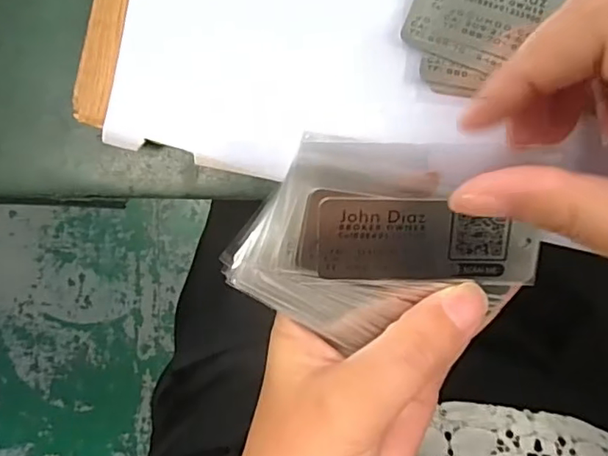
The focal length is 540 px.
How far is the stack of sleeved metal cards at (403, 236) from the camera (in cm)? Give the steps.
Edge pixels: (222, 251), (536, 267)
Actual size: about 10.2 cm
Size in pixels = sqrt((536 - 222)^2 + (267 - 251)^2) = 314 px
Distance from the camera = focal length * actual size / size in pixels = 540 * 10.2 / 314 = 17.5 cm
